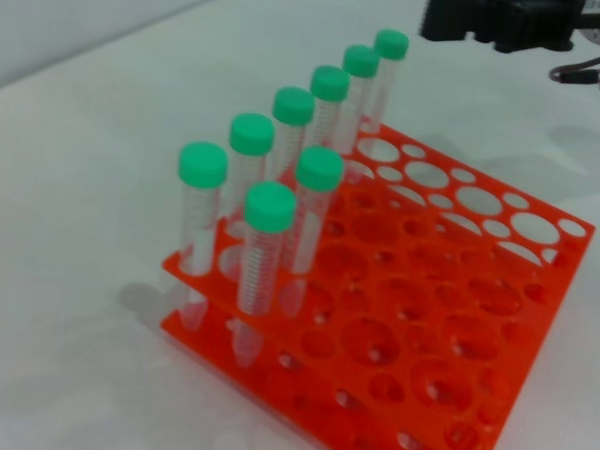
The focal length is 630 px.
**Say the depth of point (x=591, y=97). I need it in centimeters.**
60.1 centimeters

**How far does the camera sit from point (x=192, y=87), in centimeters?**
48.4 centimeters

**am i right that point (x=319, y=52) is further from camera than point (x=498, y=369)
True or false?**
true

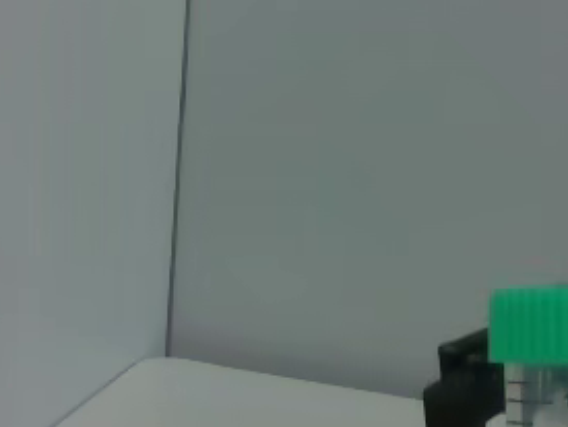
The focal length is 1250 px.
**Say the depth of point (x=418, y=159). I need it in centimeters.**
78.2 centimeters

**How far does the camera sit from point (x=114, y=108), in centimeters?**
70.8 centimeters

**am i right that point (x=211, y=281) is further from camera than point (x=110, y=174)
True or false?**
true

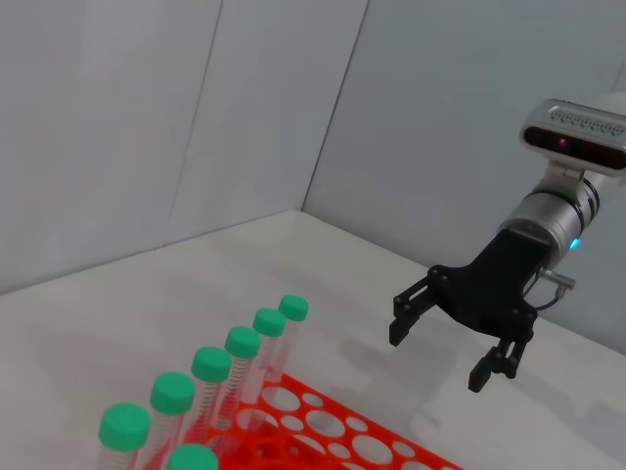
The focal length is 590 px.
**Say the depth of point (x=363, y=438). I need it in centimeters.**
44.7 centimeters

**How far does the camera sit from point (x=538, y=426), in centimeters?**
57.5 centimeters

**am i right that point (x=304, y=152) is further from camera than point (x=141, y=254)
True or false?**
true

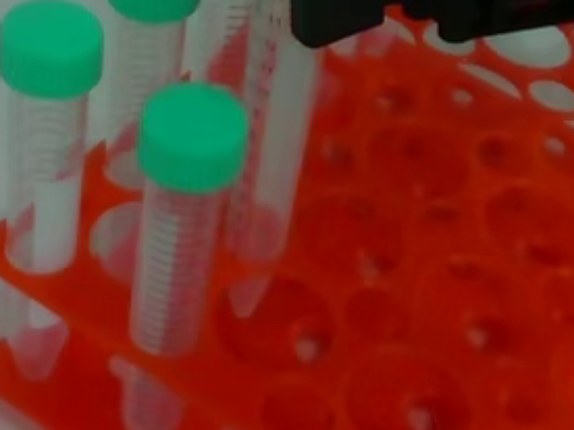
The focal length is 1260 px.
**Say the depth of point (x=121, y=136). I need it in centimeters.**
27.8 centimeters

**How far does the camera sit from point (x=352, y=293), in centimeters?**
28.9 centimeters

**am i right that point (x=437, y=75) is further from camera than point (x=25, y=281)
True or false?**
true

